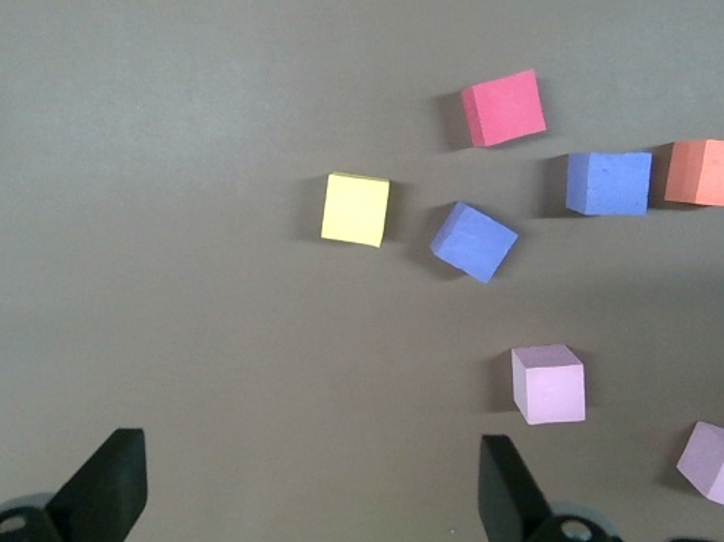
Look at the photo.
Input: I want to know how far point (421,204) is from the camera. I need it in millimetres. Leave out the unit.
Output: 616
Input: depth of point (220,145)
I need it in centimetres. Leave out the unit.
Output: 60.4
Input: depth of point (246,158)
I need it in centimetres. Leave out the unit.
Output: 60.6
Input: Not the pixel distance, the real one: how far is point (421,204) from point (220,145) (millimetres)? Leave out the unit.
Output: 226
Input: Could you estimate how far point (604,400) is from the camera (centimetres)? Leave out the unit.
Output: 66.1
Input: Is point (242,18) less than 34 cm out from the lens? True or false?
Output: False
